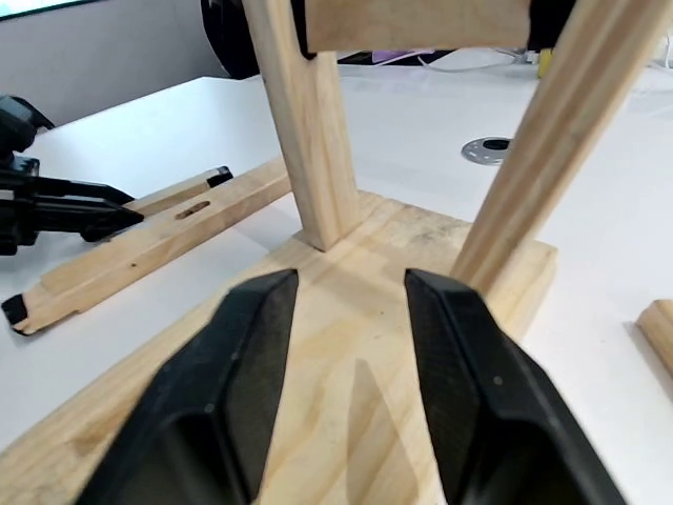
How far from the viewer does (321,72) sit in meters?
0.15

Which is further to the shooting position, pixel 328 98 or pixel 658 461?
pixel 328 98

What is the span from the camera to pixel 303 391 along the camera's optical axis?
125mm

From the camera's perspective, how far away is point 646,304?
0.15 metres

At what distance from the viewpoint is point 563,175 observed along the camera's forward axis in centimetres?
9.1

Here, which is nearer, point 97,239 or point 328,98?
point 328,98

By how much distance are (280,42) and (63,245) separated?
27.4 cm

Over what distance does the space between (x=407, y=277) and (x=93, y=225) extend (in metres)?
0.28

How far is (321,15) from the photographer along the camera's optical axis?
0.431ft

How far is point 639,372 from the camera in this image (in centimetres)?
13.3

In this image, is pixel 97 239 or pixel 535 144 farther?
pixel 97 239

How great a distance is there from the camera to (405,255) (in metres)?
0.18

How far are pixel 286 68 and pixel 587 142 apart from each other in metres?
0.12

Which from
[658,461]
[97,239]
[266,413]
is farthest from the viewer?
[97,239]

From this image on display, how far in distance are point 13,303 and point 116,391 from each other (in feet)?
0.45

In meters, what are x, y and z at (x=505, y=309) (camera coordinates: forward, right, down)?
(0.139, 0.071, 0.018)

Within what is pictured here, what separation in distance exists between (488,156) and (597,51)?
0.24 metres

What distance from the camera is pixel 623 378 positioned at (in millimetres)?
133

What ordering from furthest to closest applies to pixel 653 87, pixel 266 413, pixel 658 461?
pixel 653 87 → pixel 658 461 → pixel 266 413

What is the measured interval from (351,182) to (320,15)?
78mm

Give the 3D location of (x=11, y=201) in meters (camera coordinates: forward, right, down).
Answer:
(0.229, -0.240, -0.048)

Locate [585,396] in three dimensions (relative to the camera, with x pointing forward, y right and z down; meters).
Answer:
(0.129, 0.099, 0.052)

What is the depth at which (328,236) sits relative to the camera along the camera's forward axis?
18.6 centimetres
